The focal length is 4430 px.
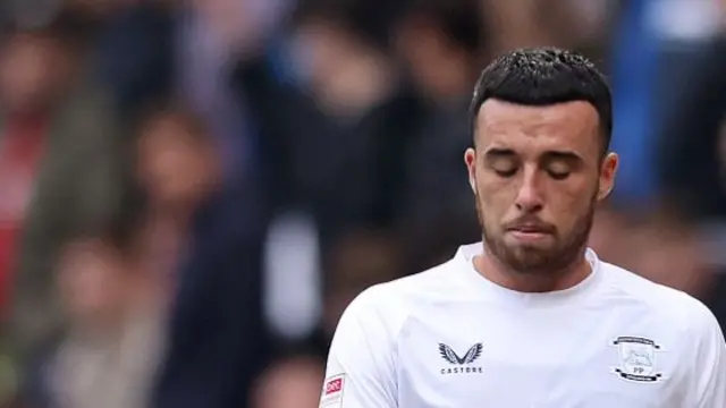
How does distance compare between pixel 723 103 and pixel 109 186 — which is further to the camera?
pixel 109 186

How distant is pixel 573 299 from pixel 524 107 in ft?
1.77

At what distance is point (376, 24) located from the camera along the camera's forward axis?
2005 centimetres

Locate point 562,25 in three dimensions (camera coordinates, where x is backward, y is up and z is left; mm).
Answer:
(-18156, 732, -815)

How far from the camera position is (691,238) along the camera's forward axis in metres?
16.7

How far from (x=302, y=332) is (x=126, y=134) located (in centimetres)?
312

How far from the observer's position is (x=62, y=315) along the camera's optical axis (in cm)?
2020

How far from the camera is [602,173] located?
400 inches

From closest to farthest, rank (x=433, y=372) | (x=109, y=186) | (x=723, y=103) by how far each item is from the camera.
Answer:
1. (x=433, y=372)
2. (x=723, y=103)
3. (x=109, y=186)

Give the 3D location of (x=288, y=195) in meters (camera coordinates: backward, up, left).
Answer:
(-19.05, 0.04, 0.32)

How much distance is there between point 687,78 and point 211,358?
226 centimetres

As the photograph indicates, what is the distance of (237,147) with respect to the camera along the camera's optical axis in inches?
792

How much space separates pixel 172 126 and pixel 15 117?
1.92 metres

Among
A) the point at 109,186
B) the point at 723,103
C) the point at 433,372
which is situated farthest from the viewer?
the point at 109,186

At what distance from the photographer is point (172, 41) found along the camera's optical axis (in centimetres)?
2106

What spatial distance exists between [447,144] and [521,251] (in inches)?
301

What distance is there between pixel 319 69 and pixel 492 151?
32.2 ft

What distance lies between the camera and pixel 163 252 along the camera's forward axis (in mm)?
19922

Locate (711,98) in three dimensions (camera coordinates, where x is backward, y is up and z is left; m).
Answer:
(-17.23, 0.41, -1.36)

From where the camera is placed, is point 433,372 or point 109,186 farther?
point 109,186

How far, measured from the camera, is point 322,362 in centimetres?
1739

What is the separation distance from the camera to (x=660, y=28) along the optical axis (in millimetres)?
18281

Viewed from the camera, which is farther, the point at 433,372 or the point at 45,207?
the point at 45,207
